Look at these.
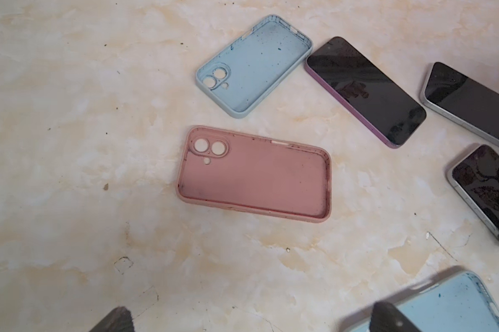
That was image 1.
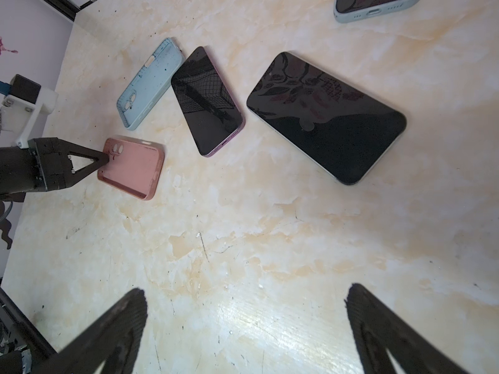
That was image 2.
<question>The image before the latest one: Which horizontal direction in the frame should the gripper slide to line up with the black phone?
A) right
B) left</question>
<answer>A)</answer>
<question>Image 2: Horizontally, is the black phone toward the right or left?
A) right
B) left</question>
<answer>A)</answer>
